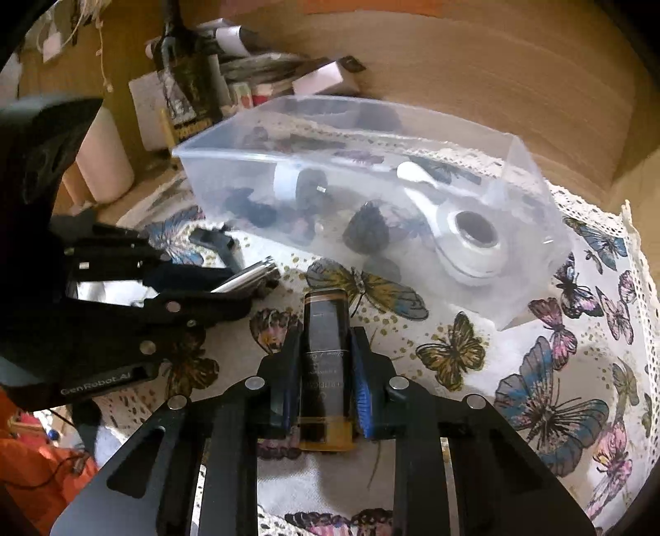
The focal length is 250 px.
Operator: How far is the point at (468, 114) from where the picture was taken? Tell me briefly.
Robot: The point at (468, 114) sits about 26.1 cm away.
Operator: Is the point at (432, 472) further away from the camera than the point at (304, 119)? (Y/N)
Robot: N
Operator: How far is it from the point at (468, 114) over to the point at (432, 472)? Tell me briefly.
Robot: Somewhere around 38.8 cm.
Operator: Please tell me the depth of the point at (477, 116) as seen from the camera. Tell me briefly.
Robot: It's roughly 25.5 cm from the lens.
